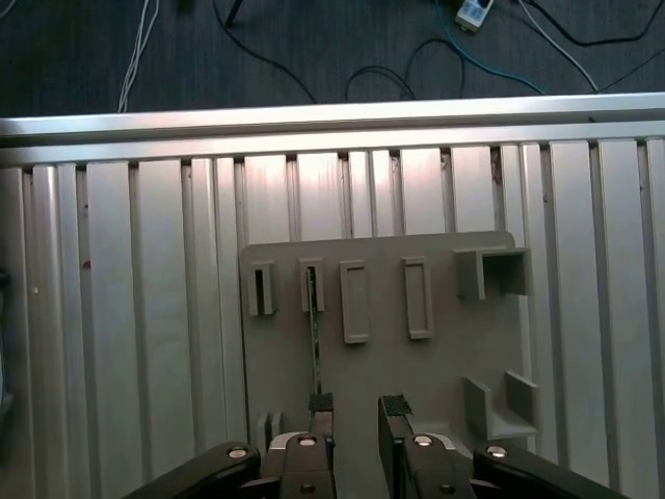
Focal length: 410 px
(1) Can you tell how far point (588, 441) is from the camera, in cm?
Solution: Depth: 31.7 cm.
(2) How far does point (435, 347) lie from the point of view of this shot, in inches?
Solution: Around 12.1 in.
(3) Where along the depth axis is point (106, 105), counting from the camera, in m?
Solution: Its depth is about 1.143 m.
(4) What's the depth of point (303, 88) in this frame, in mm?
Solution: Around 1164 mm.
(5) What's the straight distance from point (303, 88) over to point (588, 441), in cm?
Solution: My estimate is 108.3 cm.
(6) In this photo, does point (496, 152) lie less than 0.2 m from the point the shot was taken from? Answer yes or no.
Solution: no
